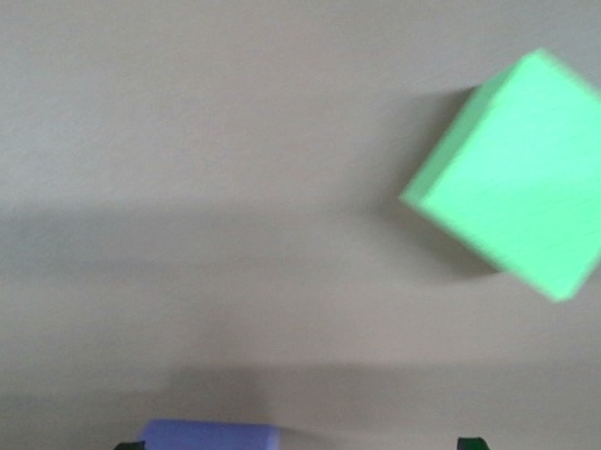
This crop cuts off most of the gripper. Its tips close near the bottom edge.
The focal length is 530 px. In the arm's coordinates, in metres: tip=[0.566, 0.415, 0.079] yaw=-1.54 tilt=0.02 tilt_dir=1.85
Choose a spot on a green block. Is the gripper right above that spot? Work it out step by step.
Green block: pixel (541, 170)
Going straight down, the gripper lands at: (315, 365)
Gap right in the picture ≈ 0.080 m
Gap up in the picture ≈ 0.086 m
Picture right, in the arm's axes = (cos(yaw), sin(yaw)) = (cos(-1.54), sin(-1.54)) = (0.031, -1.000)
Picture up, in the arm's axes = (-sin(yaw), cos(yaw)) = (1.000, 0.031)
Move = gap right * picture right + gap up * picture up = 0.080 * (0.031, -1.000) + 0.086 * (1.000, 0.031) = (0.088, -0.077) m
Target = tip + move = (0.566, 0.415) + (0.088, -0.077) = (0.654, 0.338) m
Length of the move = sqrt(0.088^2 + (-0.077)^2) = 0.117 m
Lined up (within 0.02 m)? 0.117 >= 0.02, so no
